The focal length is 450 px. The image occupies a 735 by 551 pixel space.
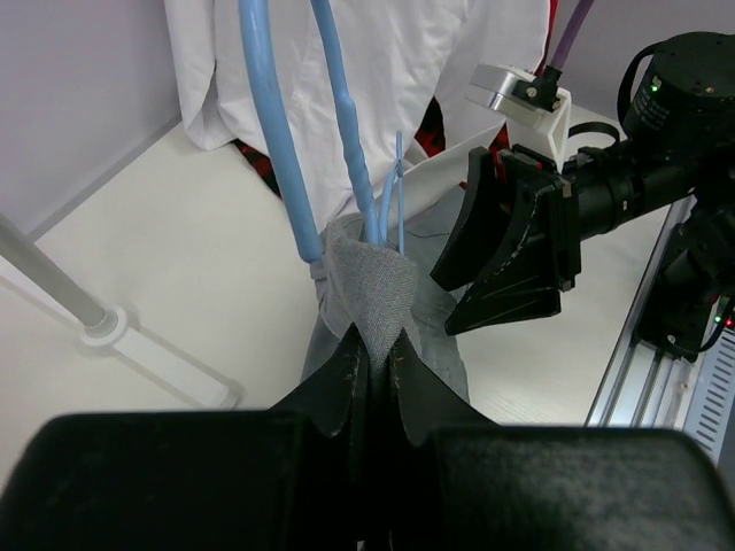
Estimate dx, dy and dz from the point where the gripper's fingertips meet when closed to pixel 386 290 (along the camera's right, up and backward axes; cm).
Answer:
(0.3, 1.5, 2.5)

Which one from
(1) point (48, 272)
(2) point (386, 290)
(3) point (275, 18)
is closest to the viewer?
(2) point (386, 290)

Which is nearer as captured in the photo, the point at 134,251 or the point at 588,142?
the point at 134,251

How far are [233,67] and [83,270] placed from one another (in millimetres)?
337

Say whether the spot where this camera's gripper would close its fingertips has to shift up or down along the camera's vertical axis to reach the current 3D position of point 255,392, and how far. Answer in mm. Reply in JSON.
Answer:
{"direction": "down", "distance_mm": 110}

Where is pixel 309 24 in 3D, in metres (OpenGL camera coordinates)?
(-0.077, 0.301, -0.533)

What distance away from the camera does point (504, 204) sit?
33.9 cm

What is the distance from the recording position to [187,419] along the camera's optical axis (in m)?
0.035

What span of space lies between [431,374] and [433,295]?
265mm

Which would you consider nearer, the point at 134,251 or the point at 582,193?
the point at 582,193

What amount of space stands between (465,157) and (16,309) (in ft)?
1.876

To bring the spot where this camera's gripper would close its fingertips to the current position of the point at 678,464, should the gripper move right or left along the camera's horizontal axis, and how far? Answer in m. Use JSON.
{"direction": "right", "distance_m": 0.021}

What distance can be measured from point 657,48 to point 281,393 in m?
0.446

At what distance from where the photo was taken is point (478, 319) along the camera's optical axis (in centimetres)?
31.8

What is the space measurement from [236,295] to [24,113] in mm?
338

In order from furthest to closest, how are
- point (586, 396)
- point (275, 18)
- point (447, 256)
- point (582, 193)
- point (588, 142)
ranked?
point (588, 142) > point (275, 18) > point (586, 396) > point (447, 256) > point (582, 193)

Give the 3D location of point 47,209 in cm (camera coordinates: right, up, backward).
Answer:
(-45.7, 9.4, -62.2)

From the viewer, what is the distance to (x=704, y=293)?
0.507 meters

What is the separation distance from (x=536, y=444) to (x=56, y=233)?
72.5 centimetres

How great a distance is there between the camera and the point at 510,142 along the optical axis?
0.311 metres

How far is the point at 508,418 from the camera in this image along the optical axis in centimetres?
48.7

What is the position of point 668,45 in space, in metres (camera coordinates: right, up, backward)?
(0.173, 0.136, -0.260)

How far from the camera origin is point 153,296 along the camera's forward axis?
0.556m

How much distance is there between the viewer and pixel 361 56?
52.6 cm

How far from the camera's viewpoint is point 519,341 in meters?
0.531

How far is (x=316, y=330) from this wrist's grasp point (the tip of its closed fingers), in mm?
385

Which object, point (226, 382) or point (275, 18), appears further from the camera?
point (275, 18)
